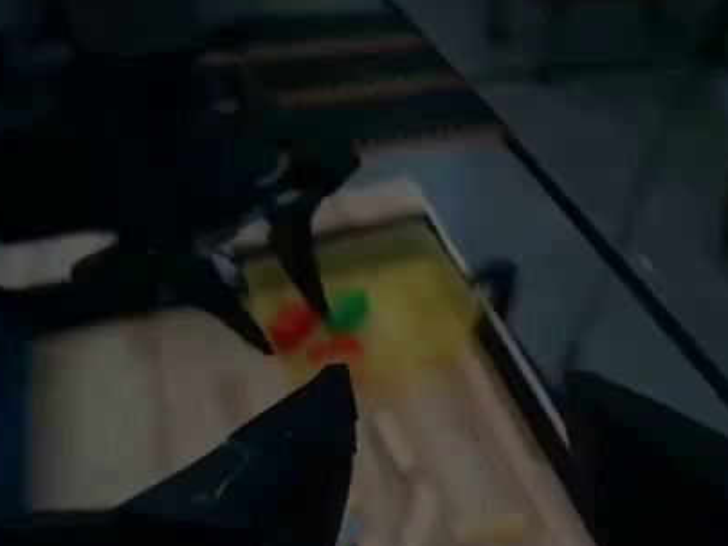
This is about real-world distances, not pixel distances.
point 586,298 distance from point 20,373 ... 169 cm.
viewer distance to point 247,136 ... 34 cm.
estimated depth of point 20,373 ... 67 cm.
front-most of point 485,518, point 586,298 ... Point 485,518.
